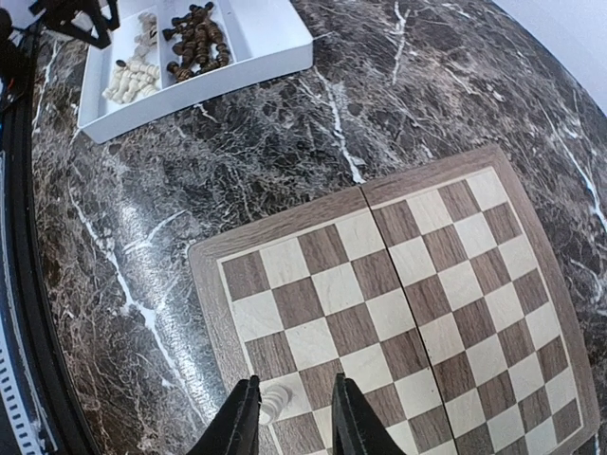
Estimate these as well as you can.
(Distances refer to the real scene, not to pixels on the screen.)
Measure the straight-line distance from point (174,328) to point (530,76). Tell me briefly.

That's roughly 48.7 cm.

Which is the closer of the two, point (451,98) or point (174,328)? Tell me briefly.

Point (174,328) is closest.

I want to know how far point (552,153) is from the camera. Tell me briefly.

That's 27.0 cm.

